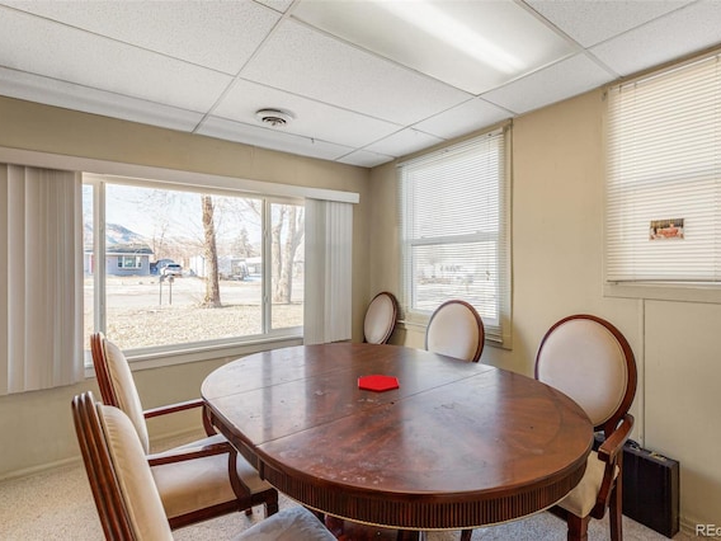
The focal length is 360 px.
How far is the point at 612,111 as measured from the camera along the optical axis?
2094mm

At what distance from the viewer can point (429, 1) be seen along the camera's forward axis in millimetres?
1479

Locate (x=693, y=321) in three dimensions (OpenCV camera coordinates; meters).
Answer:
(1.72, 0.27, 1.80)

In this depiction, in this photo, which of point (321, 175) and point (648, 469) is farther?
point (321, 175)

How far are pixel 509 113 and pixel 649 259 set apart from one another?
133 centimetres

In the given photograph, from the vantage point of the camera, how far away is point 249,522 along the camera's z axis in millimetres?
2004

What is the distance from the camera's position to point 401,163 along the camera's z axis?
364 centimetres

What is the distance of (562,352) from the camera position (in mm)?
2054

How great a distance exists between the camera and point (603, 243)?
214cm

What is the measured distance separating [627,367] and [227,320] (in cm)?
299

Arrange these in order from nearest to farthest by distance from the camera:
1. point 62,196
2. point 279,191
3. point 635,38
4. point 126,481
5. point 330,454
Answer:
point 126,481 → point 330,454 → point 635,38 → point 62,196 → point 279,191

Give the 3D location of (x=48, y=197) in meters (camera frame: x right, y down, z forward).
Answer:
(-2.06, -0.48, 2.46)

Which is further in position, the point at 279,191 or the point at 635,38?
the point at 279,191

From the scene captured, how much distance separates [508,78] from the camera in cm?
207

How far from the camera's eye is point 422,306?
11.5 ft

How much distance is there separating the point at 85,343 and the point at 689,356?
12.7 feet

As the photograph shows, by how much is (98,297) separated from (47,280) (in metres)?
0.34

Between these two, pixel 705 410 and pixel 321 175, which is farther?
pixel 321 175

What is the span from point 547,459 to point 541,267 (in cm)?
169

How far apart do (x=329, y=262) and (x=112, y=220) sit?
182 centimetres

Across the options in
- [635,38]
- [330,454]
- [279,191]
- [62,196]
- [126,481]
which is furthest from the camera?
[279,191]

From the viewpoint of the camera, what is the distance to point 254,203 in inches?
136

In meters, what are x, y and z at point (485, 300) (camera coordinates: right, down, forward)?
(1.01, 0.24, 2.87)
